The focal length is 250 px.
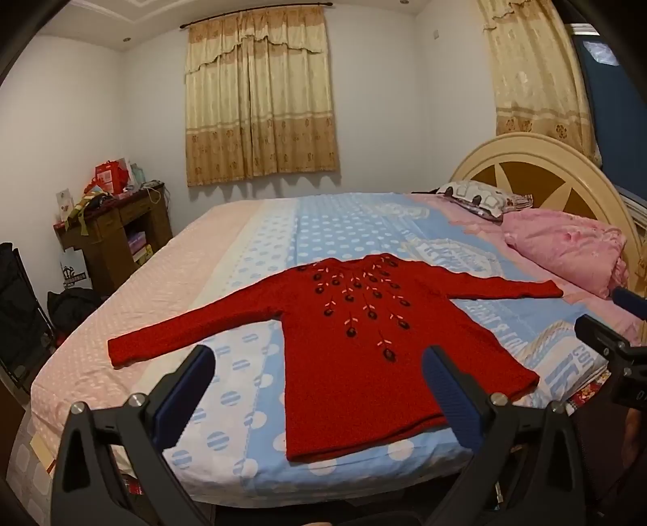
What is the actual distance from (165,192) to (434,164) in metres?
2.820

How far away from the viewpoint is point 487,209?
1.031m

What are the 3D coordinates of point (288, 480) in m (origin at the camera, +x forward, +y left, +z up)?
(0.203, 0.030, -0.224)

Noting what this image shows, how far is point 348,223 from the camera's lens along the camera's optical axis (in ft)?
3.297

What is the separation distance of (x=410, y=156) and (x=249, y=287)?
7.651 ft

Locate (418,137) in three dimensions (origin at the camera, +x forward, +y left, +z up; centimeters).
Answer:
(209.3, -104.8, 142.3)

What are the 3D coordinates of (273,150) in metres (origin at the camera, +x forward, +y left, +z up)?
(2.070, 0.395, 1.171)

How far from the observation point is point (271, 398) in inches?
12.30

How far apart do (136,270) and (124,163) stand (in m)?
1.159

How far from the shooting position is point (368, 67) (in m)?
1.750

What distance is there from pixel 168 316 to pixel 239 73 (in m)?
2.366

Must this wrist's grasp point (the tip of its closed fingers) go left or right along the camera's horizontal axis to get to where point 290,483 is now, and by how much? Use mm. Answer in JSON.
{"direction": "left", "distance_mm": 27}

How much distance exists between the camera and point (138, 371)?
33.6 centimetres

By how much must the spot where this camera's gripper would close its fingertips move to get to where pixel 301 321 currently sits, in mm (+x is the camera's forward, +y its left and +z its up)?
(335, 28, -50)

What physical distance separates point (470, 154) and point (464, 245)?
1.241 m

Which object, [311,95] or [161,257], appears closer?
[161,257]

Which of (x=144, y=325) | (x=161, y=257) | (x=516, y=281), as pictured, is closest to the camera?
(x=144, y=325)

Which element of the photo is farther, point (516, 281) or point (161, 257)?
point (161, 257)

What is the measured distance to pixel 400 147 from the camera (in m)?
2.157

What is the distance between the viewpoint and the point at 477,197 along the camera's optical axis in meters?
1.117

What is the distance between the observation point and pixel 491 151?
1.220 m

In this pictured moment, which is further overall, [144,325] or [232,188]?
[232,188]

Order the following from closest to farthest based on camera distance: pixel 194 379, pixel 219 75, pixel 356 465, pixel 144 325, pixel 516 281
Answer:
pixel 194 379
pixel 356 465
pixel 144 325
pixel 516 281
pixel 219 75

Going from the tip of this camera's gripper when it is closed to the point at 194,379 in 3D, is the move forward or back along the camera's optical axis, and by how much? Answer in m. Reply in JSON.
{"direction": "back", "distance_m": 0.042}

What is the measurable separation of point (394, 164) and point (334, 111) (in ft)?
2.631

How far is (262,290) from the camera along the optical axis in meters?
0.582

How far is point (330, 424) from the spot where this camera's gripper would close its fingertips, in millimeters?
191
